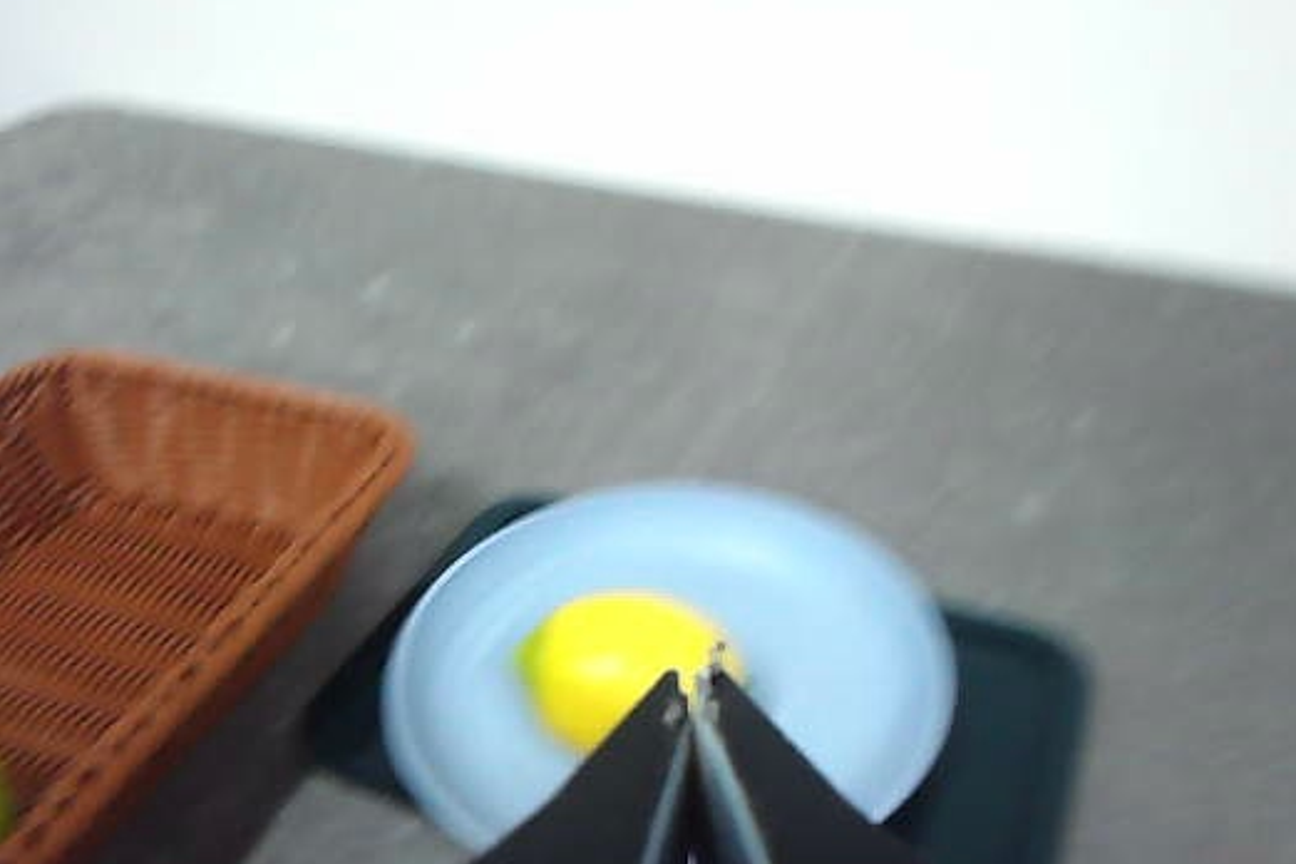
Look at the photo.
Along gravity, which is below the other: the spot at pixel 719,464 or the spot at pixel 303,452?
the spot at pixel 719,464
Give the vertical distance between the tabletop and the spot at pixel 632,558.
1.6 cm
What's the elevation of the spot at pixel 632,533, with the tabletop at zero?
2.1 cm
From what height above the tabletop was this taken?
32.2 cm
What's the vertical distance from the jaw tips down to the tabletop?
22.3 cm
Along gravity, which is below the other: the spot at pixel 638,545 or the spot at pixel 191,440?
the spot at pixel 638,545
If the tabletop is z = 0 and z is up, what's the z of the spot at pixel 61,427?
4.5 cm
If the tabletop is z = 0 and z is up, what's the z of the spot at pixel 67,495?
2.0 cm
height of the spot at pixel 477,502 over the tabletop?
0.0 cm
